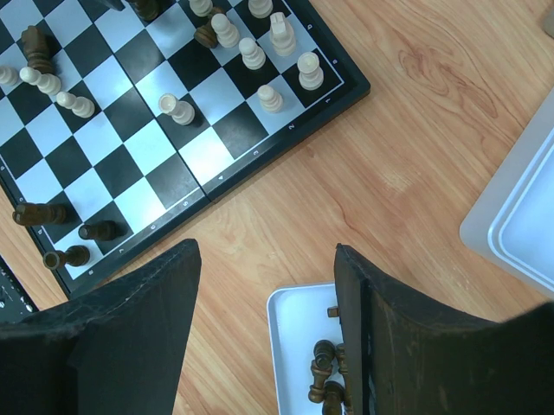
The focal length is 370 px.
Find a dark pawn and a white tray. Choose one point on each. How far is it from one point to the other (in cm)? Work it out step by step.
Dark pawn: at (76, 257), depth ≈ 28.1 cm
White tray: at (300, 323), depth ≈ 28.0 cm
Offset across the image ≈ 17.7 cm
Depth offset = 28.1 - 28.0 = 0.1 cm
Total distance = √(offset across the image² + depth offset²) = √(17.7² + 0.1²) = 17.7 cm
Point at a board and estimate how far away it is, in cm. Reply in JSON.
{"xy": [134, 170], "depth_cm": 28.5}
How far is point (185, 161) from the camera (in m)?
0.28
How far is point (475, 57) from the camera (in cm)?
26.4
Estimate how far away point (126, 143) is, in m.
0.29
